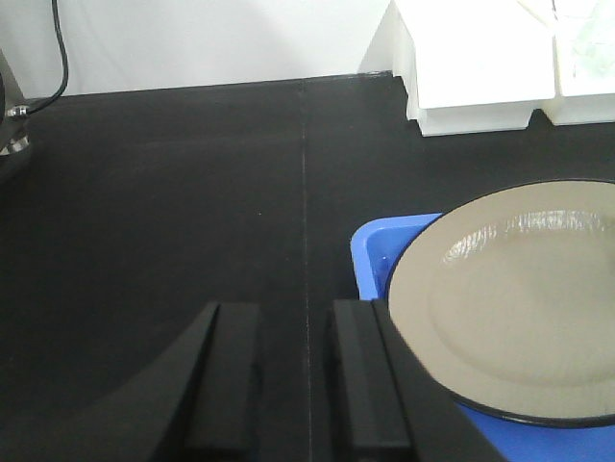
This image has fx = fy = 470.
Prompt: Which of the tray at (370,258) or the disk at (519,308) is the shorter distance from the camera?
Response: disk

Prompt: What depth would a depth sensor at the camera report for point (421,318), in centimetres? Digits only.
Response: 33.2

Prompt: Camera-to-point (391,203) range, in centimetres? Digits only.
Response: 50.2

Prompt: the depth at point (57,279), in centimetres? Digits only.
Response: 46.5

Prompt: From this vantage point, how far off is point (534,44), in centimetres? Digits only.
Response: 55.5

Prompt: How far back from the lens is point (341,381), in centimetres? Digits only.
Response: 8.7

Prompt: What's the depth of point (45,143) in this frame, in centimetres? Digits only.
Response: 68.3

